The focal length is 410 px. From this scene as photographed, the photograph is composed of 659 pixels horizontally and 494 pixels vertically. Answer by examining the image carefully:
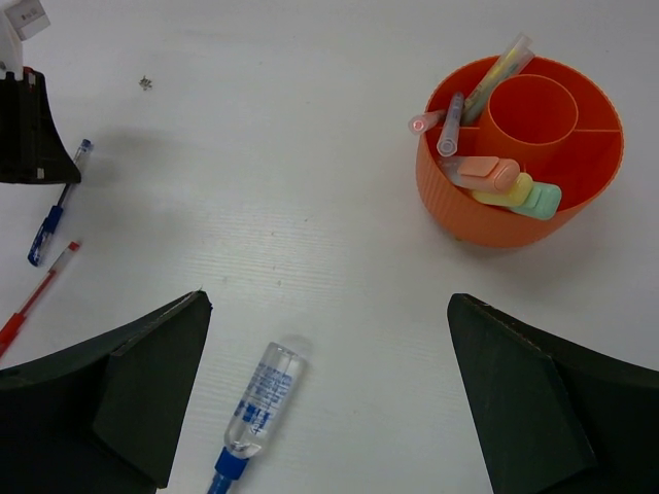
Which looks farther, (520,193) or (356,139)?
(356,139)

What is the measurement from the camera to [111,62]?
492 millimetres

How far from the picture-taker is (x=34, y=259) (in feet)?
1.33

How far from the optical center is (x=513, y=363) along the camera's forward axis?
96mm

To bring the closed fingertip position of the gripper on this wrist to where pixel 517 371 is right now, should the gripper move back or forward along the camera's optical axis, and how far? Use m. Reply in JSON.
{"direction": "back", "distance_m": 0.055}

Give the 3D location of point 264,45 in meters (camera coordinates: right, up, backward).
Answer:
(-0.073, 0.236, -0.477)

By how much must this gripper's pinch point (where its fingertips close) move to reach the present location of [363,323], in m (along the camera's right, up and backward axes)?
(0.033, -0.048, -0.206)

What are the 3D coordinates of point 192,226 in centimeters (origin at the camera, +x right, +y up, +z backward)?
(-13.3, 1.8, -40.4)

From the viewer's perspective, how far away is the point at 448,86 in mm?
329

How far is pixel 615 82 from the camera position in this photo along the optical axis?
16.20 inches

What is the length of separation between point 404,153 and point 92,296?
1.104ft

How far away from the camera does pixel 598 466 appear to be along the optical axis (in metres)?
0.07

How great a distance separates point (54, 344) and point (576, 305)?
1.544ft

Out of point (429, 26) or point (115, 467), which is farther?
point (429, 26)

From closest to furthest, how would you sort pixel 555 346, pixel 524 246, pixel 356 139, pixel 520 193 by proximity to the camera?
1. pixel 555 346
2. pixel 520 193
3. pixel 524 246
4. pixel 356 139

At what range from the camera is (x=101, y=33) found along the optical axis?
51.1 cm

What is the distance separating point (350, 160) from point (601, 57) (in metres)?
0.29

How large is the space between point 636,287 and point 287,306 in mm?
301

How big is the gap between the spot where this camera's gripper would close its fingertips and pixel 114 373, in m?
0.08

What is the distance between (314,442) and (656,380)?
297mm

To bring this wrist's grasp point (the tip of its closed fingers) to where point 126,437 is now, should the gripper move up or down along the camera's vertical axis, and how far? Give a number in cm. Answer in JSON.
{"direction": "down", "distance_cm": 2.3}

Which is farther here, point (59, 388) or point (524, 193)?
point (524, 193)

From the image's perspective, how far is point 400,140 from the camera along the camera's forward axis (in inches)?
16.28

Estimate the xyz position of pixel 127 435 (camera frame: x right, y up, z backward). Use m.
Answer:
(-0.046, -0.044, -0.092)

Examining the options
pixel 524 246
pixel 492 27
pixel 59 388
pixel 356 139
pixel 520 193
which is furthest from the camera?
pixel 492 27

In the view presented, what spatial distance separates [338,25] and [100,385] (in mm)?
493

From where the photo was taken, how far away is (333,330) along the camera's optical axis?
1.165 ft
